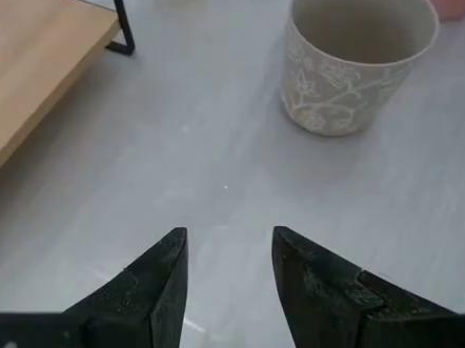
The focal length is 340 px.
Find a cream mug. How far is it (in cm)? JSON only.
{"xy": [359, 36], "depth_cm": 29.5}
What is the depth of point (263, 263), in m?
0.254
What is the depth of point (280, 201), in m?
0.277
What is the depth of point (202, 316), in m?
0.238
